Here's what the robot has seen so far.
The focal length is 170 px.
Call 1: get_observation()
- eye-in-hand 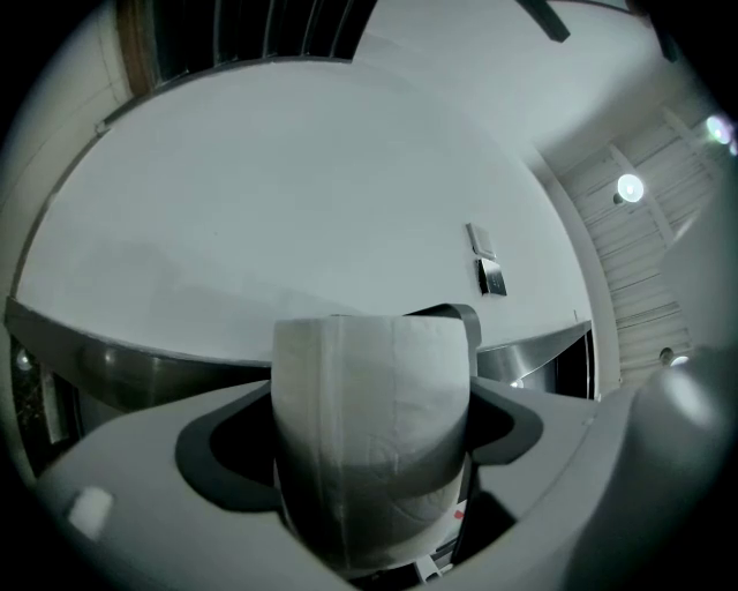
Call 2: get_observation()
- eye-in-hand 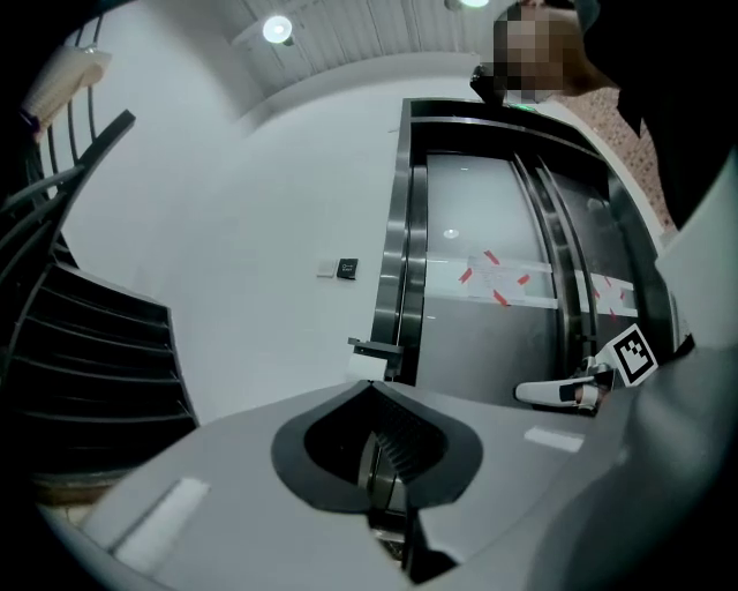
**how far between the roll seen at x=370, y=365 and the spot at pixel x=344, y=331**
around 24.0 cm

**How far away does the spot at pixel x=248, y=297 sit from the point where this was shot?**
around 83.9 cm

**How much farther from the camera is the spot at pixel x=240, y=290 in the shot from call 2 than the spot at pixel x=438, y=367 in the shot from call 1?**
81.1 cm

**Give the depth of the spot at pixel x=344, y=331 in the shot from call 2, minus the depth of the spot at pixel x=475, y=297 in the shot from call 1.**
33.2 cm

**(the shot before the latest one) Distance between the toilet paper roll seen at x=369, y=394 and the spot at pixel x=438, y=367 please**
around 2.8 cm

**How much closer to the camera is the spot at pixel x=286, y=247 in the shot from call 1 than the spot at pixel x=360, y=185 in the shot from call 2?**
65.6 cm

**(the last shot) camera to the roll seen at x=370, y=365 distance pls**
around 45.3 cm

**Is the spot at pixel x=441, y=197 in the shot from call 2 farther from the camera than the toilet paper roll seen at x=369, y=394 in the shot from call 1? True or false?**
true

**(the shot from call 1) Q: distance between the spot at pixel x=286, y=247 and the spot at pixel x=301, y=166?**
around 16.6 cm

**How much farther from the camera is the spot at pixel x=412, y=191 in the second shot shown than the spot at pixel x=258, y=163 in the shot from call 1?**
77.3 cm

